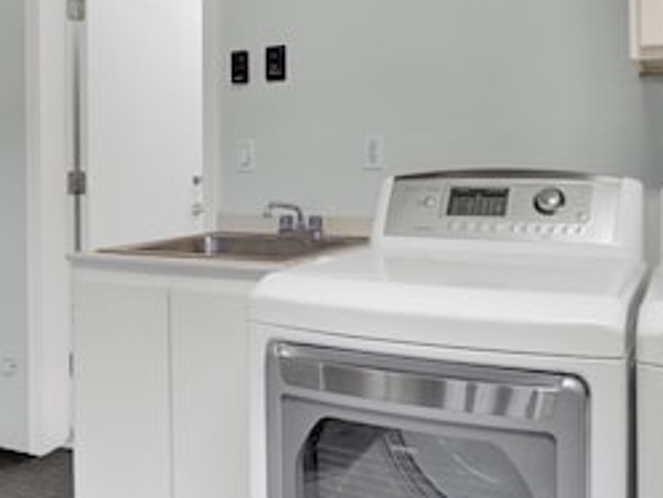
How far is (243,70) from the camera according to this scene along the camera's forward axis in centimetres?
236

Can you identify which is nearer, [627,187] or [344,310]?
[344,310]

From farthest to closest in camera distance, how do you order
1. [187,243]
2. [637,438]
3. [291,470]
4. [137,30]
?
[137,30] → [187,243] → [291,470] → [637,438]

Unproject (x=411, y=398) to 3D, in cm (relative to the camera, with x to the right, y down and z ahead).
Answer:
(13, 22, 112)

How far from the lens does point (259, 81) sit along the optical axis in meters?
2.34

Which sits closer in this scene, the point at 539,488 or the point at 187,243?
the point at 539,488

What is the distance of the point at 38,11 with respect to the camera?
2.76m

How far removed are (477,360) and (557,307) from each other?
0.47 feet

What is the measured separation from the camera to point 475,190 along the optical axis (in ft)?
5.59

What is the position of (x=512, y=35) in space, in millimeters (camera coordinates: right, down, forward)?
(520, -610, 1935)

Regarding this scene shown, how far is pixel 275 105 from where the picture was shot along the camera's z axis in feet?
7.62

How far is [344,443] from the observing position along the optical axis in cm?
127

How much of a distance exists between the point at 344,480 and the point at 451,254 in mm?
587

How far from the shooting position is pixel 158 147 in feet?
11.4

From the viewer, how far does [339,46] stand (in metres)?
2.19

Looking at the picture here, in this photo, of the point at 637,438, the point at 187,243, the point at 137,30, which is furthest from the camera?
the point at 137,30

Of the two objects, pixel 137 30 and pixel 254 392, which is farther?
pixel 137 30

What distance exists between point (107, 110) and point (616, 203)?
2.31 m

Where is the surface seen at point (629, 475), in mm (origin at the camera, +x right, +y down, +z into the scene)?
(436, 321, 1046)

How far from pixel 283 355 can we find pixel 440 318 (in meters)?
0.30

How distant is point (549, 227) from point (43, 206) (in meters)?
2.06

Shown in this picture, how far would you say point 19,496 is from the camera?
267 cm

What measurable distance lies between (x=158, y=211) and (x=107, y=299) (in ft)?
5.52
